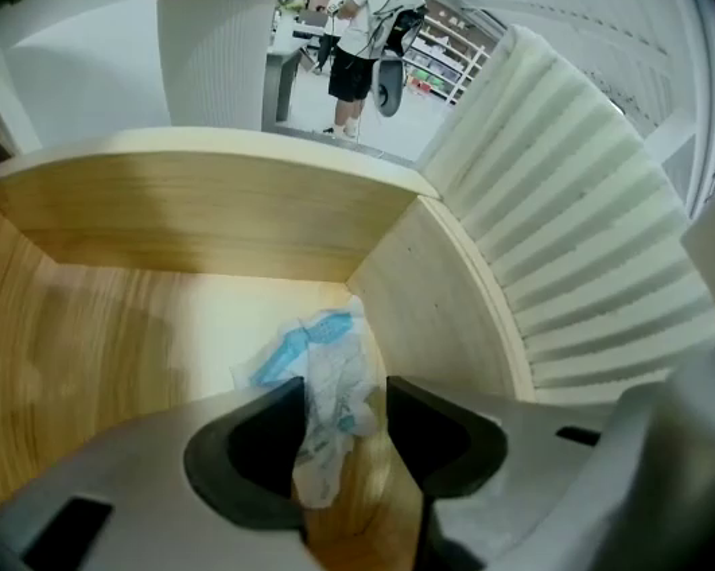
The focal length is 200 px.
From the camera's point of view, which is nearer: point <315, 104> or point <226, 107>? point <226, 107>
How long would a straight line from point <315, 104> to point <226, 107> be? 78.4 in
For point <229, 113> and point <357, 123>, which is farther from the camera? point <357, 123>
